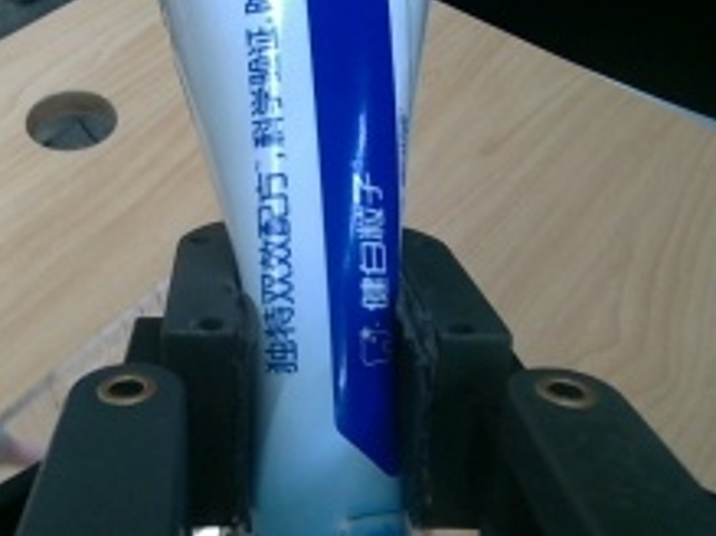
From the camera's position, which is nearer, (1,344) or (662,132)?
(1,344)

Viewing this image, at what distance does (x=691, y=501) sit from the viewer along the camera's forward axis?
6.4cm

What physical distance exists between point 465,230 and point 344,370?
290mm

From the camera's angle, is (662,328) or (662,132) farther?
(662,132)

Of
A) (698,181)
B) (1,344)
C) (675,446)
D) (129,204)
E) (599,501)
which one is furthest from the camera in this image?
(698,181)

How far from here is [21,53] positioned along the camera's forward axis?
15.69 inches

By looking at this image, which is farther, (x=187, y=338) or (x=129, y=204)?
(x=129, y=204)

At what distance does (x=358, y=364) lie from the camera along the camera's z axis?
0.289ft

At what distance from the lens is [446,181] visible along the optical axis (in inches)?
15.39

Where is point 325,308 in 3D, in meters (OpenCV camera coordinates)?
(-0.004, 0.005, 0.087)

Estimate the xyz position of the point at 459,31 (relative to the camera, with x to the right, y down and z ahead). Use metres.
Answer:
(0.064, -0.154, 0.481)

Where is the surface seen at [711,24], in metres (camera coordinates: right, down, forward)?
(0.249, -0.174, 0.551)

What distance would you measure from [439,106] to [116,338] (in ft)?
0.777

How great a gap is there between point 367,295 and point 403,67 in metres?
0.029

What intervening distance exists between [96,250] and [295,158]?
0.262 metres

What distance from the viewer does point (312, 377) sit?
0.087m

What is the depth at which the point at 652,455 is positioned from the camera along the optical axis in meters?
0.070

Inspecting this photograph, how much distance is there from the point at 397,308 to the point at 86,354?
23.1 cm

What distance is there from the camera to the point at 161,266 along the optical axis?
0.324 meters

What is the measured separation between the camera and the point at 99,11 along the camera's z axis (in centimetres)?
43.5

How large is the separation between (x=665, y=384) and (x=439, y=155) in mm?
162

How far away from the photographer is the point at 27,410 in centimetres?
26.7

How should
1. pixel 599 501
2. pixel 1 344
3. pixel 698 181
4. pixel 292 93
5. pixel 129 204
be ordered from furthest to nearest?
pixel 698 181 > pixel 129 204 > pixel 1 344 > pixel 292 93 > pixel 599 501
